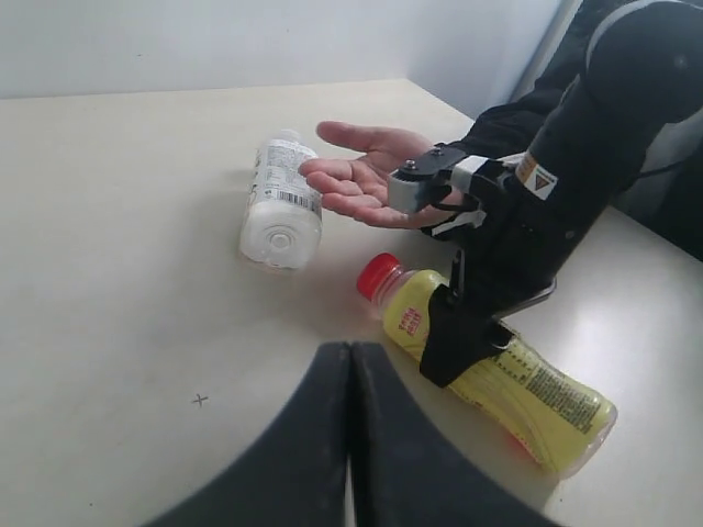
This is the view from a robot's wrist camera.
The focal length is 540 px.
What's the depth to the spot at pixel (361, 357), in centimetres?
10.6 cm
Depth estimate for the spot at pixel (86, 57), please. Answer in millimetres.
565 mm
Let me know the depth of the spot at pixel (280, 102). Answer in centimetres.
73.9 cm
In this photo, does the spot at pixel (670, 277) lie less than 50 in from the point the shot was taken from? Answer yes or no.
yes
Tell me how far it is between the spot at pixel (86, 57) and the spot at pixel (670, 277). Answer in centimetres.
73.0 cm
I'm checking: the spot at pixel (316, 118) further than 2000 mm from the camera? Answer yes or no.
no
